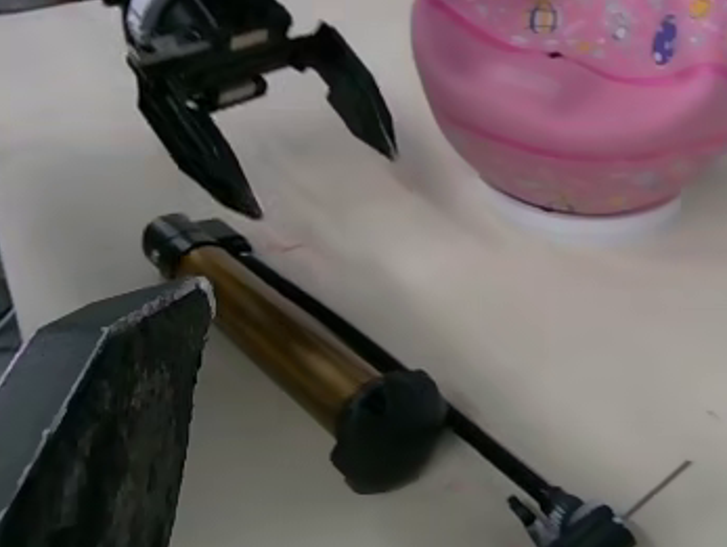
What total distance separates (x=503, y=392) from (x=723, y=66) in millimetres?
165

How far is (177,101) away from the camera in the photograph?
14.71 inches

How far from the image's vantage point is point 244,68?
388mm

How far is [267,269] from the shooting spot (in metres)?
0.387

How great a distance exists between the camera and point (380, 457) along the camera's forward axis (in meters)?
0.280

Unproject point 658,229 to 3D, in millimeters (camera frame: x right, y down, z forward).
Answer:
(151, -23, 409)

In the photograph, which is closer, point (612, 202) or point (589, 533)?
point (589, 533)

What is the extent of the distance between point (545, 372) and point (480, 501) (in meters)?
0.070

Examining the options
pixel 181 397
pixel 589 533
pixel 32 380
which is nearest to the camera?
pixel 32 380

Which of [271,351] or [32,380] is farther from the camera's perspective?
[271,351]

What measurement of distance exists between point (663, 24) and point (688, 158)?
0.195 feet

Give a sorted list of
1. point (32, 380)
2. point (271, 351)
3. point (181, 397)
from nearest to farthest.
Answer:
point (32, 380) < point (181, 397) < point (271, 351)

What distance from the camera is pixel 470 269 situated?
0.393 meters

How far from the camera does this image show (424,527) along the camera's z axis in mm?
278

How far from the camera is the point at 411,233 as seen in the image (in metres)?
0.422

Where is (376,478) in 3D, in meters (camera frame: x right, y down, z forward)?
(0.005, 0.070, 0.284)

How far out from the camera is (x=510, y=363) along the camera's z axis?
0.338 meters

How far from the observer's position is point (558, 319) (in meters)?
0.359

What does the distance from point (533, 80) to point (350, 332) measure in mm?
140

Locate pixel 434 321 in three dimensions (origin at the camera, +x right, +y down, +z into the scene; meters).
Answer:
(0.032, 0.021, 0.364)

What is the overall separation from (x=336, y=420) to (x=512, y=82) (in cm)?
18.2

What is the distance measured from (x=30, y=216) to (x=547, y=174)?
0.286 meters

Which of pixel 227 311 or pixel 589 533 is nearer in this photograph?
pixel 589 533
